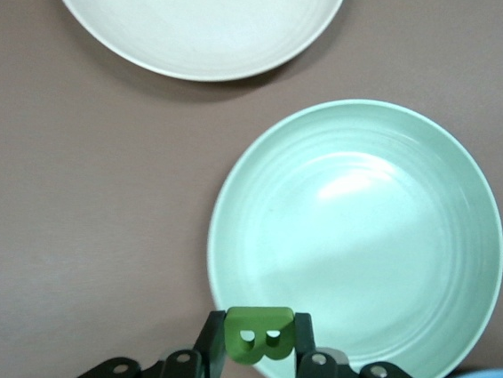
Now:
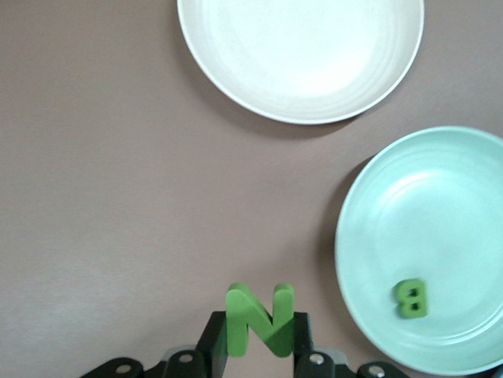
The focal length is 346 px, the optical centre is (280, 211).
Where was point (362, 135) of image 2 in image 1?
[273, 105]
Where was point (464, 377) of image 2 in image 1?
out of view
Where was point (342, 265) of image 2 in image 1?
[220, 257]
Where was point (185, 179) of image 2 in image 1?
[47, 136]
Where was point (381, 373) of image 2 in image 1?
on the gripper
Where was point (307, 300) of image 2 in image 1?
[184, 296]
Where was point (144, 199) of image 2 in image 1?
out of view
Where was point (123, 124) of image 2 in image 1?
out of view
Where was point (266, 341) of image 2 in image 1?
moved
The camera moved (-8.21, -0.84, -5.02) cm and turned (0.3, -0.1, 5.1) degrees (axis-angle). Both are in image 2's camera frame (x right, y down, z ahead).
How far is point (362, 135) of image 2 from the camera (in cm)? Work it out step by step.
Match in image 1: (273, 105)
Lens distortion: small
With the camera's turn undone = (273, 105) rotated by (-0.3, 0.1, -5.1) degrees = (264, 108)
Parallax in x = 264 - 362 = -98 px
Pixels from centre = 264 - 280 = -16 px
Depth = (focal length * move right - pixels from centre * move ahead) / parallax = (346 * (-8.21) - (-16) * (-5.02)) / (-98) = (-2840.66 - 80.32) / (-98) = -2920.98 / (-98) = 29.8 cm
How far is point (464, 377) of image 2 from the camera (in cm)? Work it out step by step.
Match in image 1: out of view, so can't triangulate
Estimated depth: about 29.8 cm
